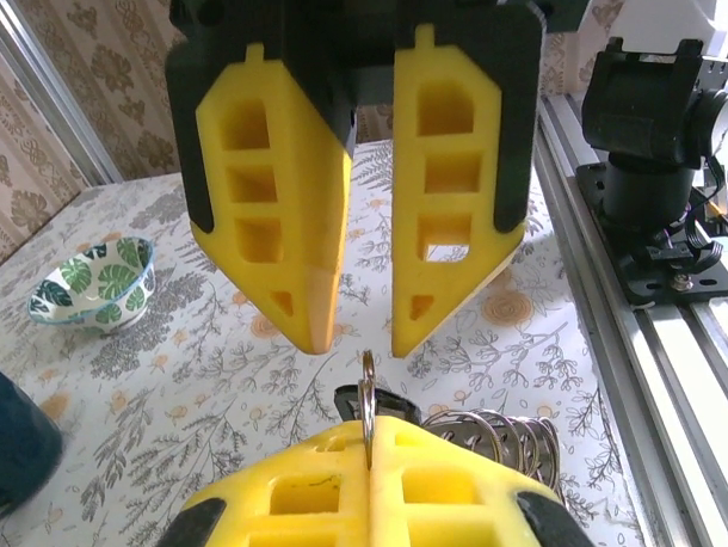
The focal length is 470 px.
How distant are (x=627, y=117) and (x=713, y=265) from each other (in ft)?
0.431

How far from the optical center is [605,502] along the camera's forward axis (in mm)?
248

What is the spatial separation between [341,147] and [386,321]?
0.884 ft

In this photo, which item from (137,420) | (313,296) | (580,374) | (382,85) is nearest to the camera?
(313,296)

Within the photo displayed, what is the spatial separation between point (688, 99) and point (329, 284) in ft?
0.973

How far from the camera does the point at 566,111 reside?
0.603 m

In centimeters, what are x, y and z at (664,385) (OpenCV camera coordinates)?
(18.9, 7.0, 29.1)

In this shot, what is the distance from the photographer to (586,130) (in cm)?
35.0

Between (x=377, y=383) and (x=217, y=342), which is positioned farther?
(x=217, y=342)

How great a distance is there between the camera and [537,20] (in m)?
0.079

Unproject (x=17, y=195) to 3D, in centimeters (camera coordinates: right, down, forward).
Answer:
(-51.2, -11.6, 67.7)

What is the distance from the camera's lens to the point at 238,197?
0.328 feet

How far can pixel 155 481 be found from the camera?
0.318m

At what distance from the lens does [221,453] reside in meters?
0.325

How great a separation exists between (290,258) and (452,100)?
4.5 cm

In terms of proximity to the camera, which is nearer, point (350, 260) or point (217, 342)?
point (217, 342)

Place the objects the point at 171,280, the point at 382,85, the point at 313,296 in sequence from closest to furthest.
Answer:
the point at 313,296
the point at 382,85
the point at 171,280

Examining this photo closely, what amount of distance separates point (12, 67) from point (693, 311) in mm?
900

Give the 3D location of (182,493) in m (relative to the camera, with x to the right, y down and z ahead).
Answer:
(-0.121, 0.147, 0.307)

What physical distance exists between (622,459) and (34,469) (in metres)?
0.390

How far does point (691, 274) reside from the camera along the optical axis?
0.342 metres

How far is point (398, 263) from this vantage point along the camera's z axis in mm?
94

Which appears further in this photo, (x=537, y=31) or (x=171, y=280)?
(x=171, y=280)
